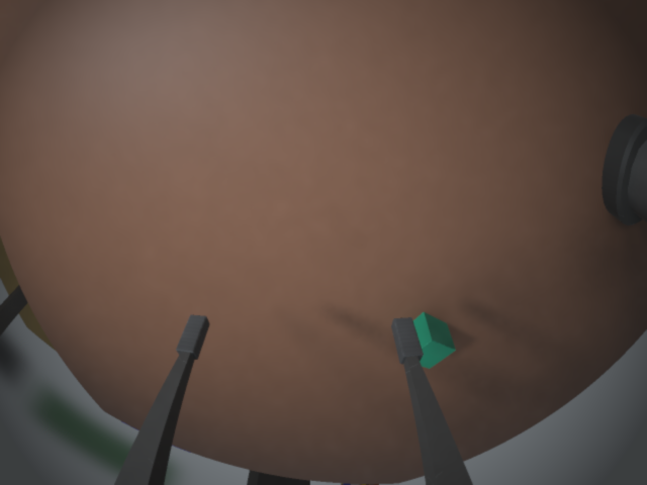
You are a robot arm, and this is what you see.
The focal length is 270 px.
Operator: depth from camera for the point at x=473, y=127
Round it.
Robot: 12 centimetres
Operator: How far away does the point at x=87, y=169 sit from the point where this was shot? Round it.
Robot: 14 centimetres
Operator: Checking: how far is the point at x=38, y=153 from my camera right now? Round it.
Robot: 13 centimetres
